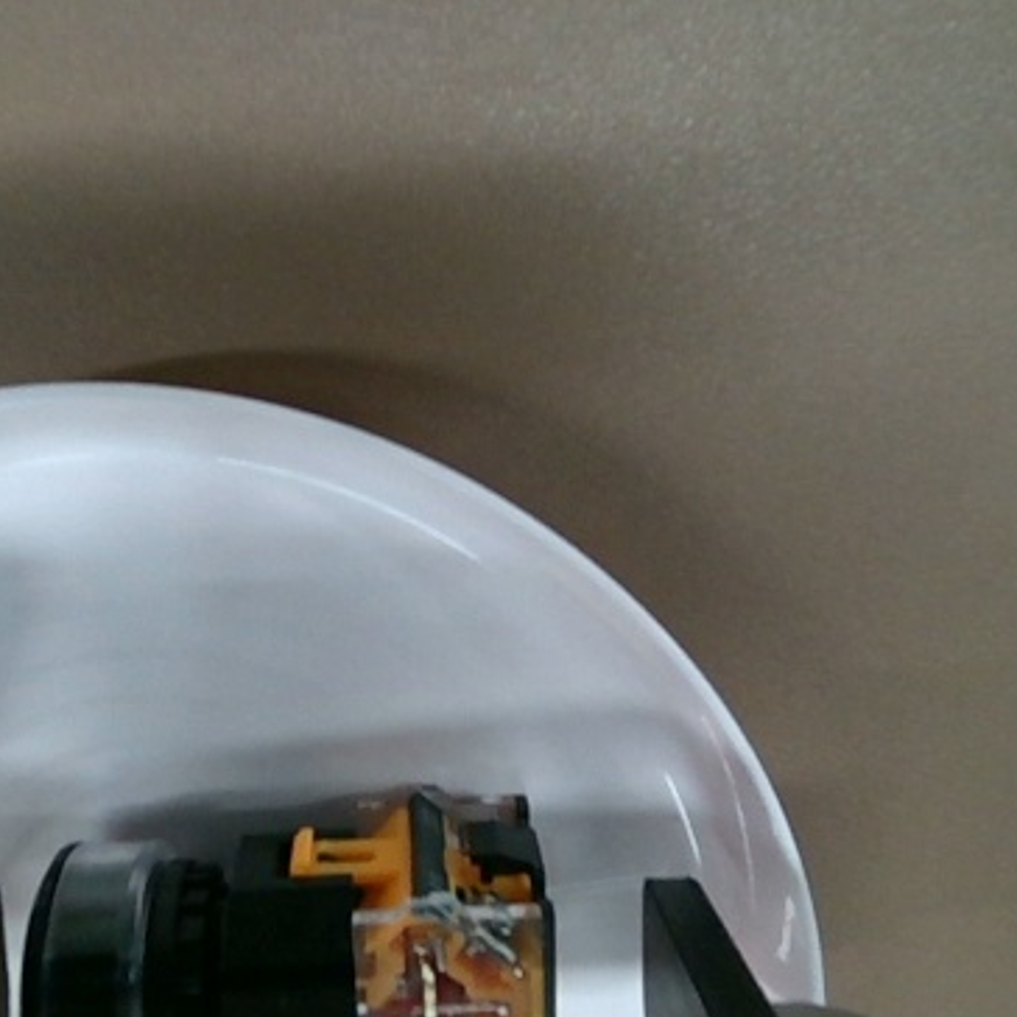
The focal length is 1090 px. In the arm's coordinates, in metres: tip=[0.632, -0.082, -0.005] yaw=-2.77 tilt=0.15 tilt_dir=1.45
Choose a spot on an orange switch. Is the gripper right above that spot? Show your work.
Orange switch: pixel (308, 990)
Where the gripper would land: (323, 900)
Gap right in the picture ≈ 0.002 m
Gap up in the picture ≈ 0.007 m (as if seen from straight overhead; perspective puts the point's pixel below the landing spot)
Picture right, in the arm's axes = (cos(yaw), sin(yaw)) = (cos(-2.77), sin(-2.77)) = (-0.932, -0.363)
Picture up, in the arm's axes = (-sin(yaw), cos(yaw)) = (0.363, -0.932)
Move = gap right * picture right + gap up * picture up = 0.002 * (-0.932, -0.363) + 0.007 * (0.363, -0.932) = (0.001, -0.007) m
Goal = tip + move = (0.632, -0.082) + (0.001, -0.007) = (0.633, -0.089) m
Length of the move = sqrt(0.001^2 + (-0.007)^2) = 0.007 m
Lined up (within 0.02 m)? 0.007 < 0.02, so yes
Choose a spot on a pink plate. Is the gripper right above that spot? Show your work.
Pink plate: pixel (224, 590)
Where the gripper would land: (323, 900)
Gap right in the picture ≈ -0.012 m
Gap up in the picture ≈ 0.051 m
Picture right, in the arm's axes = (cos(yaw), sin(yaw)) = (cos(-2.77), sin(-2.77)) = (-0.932, -0.363)
Picture up, in the arm's axes = (-sin(yaw), cos(yaw)) = (0.363, -0.932)
Move = gap right * picture right + gap up * picture up = -0.012 * (-0.932, -0.363) + 0.051 * (0.363, -0.932) = (0.030, -0.043) m
Goal = tip + move = (0.632, -0.082) + (0.030, -0.043) = (0.662, -0.125) m
Length of the move = sqrt(0.030^2 + (-0.043)^2) = 0.052 m
Lined up (within 0.02 m)? 0.052 >= 0.02, so no
